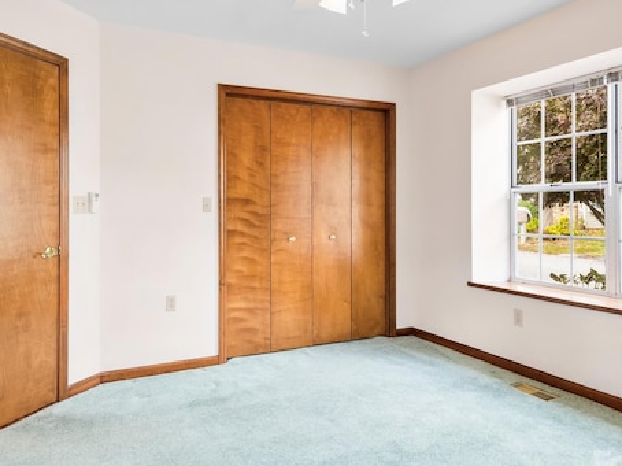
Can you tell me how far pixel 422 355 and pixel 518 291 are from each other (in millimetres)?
869

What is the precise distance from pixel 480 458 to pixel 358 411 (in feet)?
2.23

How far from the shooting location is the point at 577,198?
3109 mm

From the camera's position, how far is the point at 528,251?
139 inches

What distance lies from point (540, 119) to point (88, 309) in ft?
11.2

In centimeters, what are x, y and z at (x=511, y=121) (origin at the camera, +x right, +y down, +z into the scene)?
(158, -89, 357)

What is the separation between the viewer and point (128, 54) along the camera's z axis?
296cm

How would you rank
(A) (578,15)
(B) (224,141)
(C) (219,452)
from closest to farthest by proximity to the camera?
(C) (219,452) < (A) (578,15) < (B) (224,141)

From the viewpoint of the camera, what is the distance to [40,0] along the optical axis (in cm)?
245

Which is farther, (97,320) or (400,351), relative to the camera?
(400,351)

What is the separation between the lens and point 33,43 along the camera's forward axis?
2.44 m

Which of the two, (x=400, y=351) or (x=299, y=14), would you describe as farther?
(x=400, y=351)

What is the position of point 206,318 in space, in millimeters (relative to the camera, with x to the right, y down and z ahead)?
(-763, 611, 3296)

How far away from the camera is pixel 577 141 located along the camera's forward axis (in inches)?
121

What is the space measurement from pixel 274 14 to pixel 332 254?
193cm

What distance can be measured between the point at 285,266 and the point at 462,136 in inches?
68.3

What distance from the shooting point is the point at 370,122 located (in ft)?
12.9

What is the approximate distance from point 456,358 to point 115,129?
2.96 meters

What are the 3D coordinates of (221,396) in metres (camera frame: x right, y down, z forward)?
(-0.55, 0.98, 2.79)

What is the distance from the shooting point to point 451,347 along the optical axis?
3.74 meters

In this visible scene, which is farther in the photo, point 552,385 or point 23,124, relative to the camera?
point 552,385

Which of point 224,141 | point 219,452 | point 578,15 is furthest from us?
point 224,141

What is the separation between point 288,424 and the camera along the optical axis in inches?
96.4
